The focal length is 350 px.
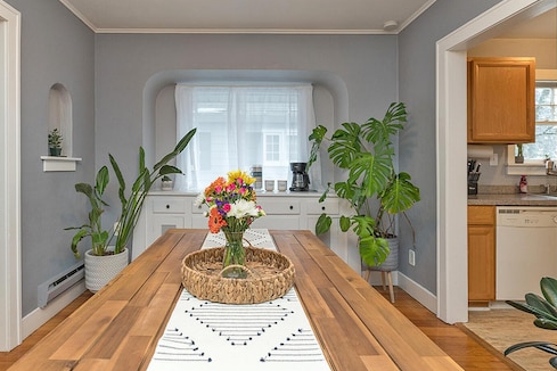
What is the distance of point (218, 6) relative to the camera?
116 inches

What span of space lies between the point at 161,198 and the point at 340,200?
1.81 m

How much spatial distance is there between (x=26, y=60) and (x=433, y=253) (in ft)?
11.3

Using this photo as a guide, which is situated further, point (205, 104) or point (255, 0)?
point (205, 104)

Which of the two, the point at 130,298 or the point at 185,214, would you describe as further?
the point at 185,214

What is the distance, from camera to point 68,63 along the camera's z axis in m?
2.91

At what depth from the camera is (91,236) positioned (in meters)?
3.03

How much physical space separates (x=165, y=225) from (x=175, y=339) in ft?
9.41

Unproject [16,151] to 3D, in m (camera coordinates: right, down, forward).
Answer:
(-1.73, -0.22, 2.21)

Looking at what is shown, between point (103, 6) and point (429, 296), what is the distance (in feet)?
12.2

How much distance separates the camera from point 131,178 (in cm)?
351

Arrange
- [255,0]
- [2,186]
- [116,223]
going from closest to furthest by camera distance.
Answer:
[2,186]
[255,0]
[116,223]

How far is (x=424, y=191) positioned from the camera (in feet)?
10.4

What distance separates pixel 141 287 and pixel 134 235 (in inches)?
101

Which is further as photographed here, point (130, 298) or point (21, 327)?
point (21, 327)

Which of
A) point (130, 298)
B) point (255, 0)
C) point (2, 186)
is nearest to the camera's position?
point (130, 298)

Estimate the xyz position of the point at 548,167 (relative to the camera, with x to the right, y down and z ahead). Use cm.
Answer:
(273, -18, 377)

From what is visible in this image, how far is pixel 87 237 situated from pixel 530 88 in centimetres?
433

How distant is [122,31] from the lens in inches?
135

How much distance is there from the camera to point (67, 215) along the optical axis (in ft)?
9.60

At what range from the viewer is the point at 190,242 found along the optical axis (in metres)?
1.85

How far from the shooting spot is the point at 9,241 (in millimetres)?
2185

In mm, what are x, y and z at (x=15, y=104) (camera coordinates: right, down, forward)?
(-1726, -534, 2194)
